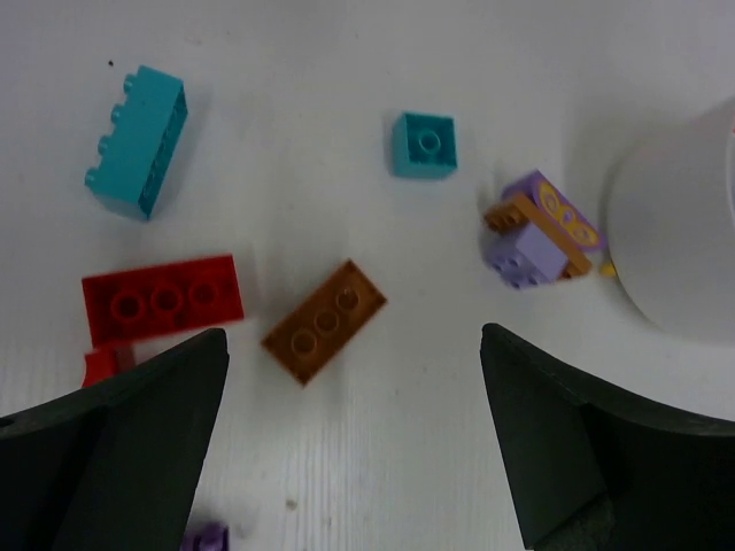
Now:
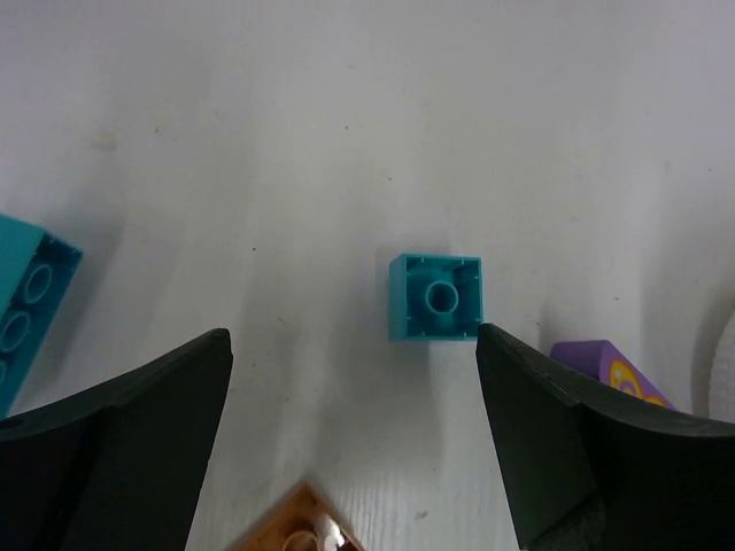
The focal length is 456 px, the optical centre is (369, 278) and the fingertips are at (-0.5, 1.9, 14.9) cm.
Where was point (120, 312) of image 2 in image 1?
[215, 154]
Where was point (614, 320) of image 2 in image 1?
[543, 159]
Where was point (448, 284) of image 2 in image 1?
[433, 133]
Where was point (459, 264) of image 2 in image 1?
[440, 121]
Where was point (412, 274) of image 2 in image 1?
[410, 125]
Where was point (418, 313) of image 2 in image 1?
[415, 150]
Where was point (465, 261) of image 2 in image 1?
[444, 118]
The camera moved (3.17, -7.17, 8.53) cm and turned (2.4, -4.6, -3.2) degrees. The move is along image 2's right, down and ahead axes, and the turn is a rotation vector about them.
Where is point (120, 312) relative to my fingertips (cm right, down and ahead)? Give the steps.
In image 1: (215, 154)
Lens distortion: small
Corrected for the turn = (215, 154) rotated by (-2.4, 4.6, 3.2) degrees = (262, 170)
Disparity in x = 262 - 120 = 142 px
Pixels from centre = 262 - 369 = -107 px
Depth = (focal length · move right - pixels from centre · move ahead) / disparity = (456 · 3.17 - (-107) · 8.53) / 142 = (1445.52 - (-912.71)) / 142 = 2358.23 / 142 = 16.6 cm
Right of the camera = (x - centre x) · depth / focal length = (120 - 369) · 16.6 / 456 = -9.1 cm
Down from the camera = (y - centre y) · depth / focal length = (312 - 278) · 16.6 / 456 = 1.2 cm
Offset = (right, down, depth) - fingertips = (-9.1, 1.2, 16.6) - (-0.5, 1.9, 14.9) = (-8.6, -0.7, 1.7) cm
Would closing now pinch that exact spot? no
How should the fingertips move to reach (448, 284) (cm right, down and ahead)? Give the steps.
In image 1: (433, 133)
Lens distortion: small
Corrected for the turn = (433, 133) rotated by (-2.4, 4.6, 3.2) degrees = (477, 157)
Disparity in y = 157 - 284 = -127 px
Pixels from centre = 157 - 278 = -121 px
Depth = (focal length · move down - pixels from centre · move ahead) / disparity = (456 · (-7.17) - (-121) · 8.53) / (-127) = (-3269.52 - (-1032.13)) / (-127) = -2237.39 / (-127) = 17.6 cm
Right of the camera = (x - centre x) · depth / focal length = (448 - 369) · 17.6 / 456 = 3.0 cm
Down from the camera = (y - centre y) · depth / focal length = (284 - 278) · 17.6 / 456 = 0.2 cm
Offset = (right, down, depth) - fingertips = (3.0, 0.2, 17.6) - (-0.5, 1.9, 14.9) = (3.5, -1.7, 2.7) cm
Would closing now pinch that exact spot? no
